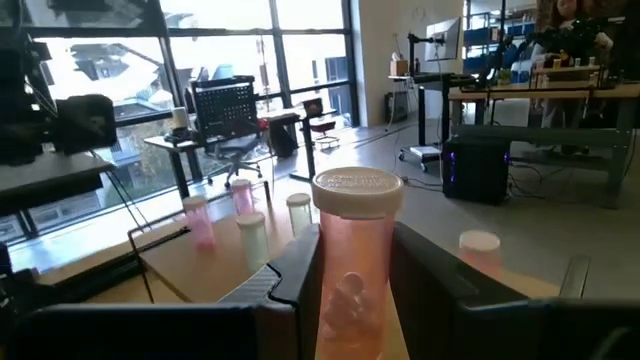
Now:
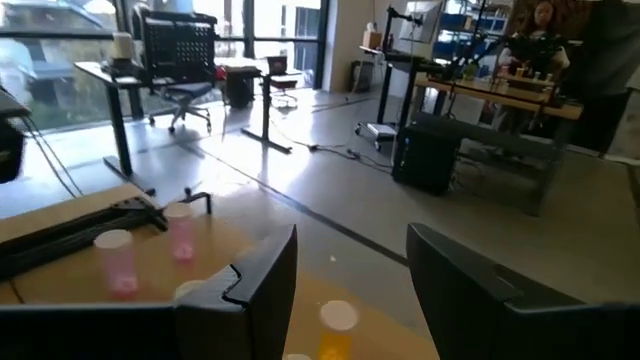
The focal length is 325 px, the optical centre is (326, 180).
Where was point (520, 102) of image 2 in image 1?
[566, 92]
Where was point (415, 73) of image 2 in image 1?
[448, 89]
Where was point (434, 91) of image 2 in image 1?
[472, 104]
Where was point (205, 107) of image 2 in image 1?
[255, 161]
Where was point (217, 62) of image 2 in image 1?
[259, 115]
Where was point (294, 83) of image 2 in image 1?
[333, 124]
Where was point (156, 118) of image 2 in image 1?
[213, 178]
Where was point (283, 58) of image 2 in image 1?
[317, 100]
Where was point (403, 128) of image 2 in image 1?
[446, 144]
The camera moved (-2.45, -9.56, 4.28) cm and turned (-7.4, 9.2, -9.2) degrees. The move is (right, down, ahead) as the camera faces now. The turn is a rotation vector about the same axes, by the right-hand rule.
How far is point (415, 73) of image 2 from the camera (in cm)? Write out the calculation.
In image 1: (448, 89)
Lens distortion: small
Corrected for the turn = (448, 89) rotated by (7.4, -9.2, 9.2) degrees = (411, 65)
Parallax in y = 65 - 73 = -8 px, too small to triangulate
Estimated depth ≈ 312.2 cm
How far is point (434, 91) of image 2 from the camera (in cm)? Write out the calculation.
In image 1: (472, 104)
Lens distortion: small
Corrected for the turn = (472, 104) rotated by (7.4, -9.2, 9.2) degrees = (430, 84)
Parallax in y = 84 - 91 = -7 px, too small to triangulate
Estimated depth ≈ 329.5 cm
